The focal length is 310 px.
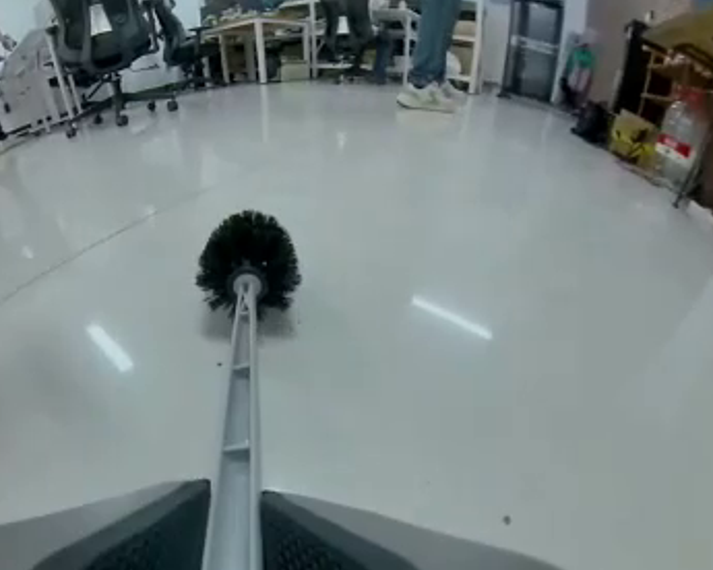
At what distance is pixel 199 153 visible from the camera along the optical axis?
0.632m

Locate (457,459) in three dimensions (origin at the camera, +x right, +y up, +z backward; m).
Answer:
(0.066, -0.100, -0.177)

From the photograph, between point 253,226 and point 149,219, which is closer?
point 253,226

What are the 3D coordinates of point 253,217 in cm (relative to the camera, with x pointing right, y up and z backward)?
(-6.9, 4.8, -20.9)

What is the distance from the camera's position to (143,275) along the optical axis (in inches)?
10.34

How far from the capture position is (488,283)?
0.330 meters

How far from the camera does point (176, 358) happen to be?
193mm

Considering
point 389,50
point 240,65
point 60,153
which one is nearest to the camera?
point 60,153

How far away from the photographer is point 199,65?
283.9cm

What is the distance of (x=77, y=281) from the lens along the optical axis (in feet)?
0.789

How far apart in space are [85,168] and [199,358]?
79.5 centimetres

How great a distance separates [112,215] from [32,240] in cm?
13.8

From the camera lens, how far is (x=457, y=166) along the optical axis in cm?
67.9

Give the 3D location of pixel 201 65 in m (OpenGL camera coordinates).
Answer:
(-1.496, 2.529, -2.857)

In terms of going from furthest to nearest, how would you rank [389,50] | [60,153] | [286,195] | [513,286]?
1. [389,50]
2. [60,153]
3. [286,195]
4. [513,286]

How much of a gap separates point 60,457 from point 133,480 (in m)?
0.056

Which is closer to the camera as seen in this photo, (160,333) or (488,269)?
(160,333)

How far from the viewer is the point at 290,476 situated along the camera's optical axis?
0.148 meters

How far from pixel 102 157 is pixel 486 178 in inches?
38.08

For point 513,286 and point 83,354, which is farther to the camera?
point 513,286

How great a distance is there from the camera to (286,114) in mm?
1085

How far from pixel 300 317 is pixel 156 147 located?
802 millimetres

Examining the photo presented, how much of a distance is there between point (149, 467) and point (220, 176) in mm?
495
